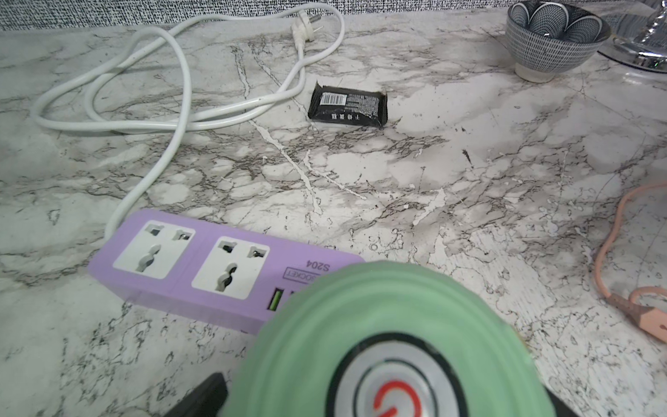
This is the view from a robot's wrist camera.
Input: From this vantage point, how far off is the purple power strip at pixel 194,264? Measure in mm. Use a full sentence.
Output: Looking through the camera, the purple power strip at pixel 194,264 is about 168 mm away.
Input: Of the surface at 424,20 and the surface at 585,283, which one is farther from the camera? Use a full sentence.
Output: Of the surface at 585,283 and the surface at 424,20, the camera is farther from the surface at 424,20.
Input: I'm trying to figure out if the surface at 617,326 or the surface at 260,122 is closer to the camera. Which? Use a full sentence.
Output: For the surface at 617,326 versus the surface at 260,122, closer to the camera is the surface at 617,326.
Input: The surface at 661,378 — depth? Measure in mm. Use a full sentence.
Output: The camera sees the surface at 661,378 at a depth of 142 mm.
Input: How much farther off is the surface at 447,45 than the surface at 646,344? Measure in mm. Use a full sentence.
Output: From the viewpoint, the surface at 447,45 is farther than the surface at 646,344 by approximately 249 mm.
Input: The purple power strip at pixel 194,264 is how far from the surface at 260,122? Measure in mm. Use a full sentence.
Output: The surface at 260,122 and the purple power strip at pixel 194,264 sit about 172 mm from each other.
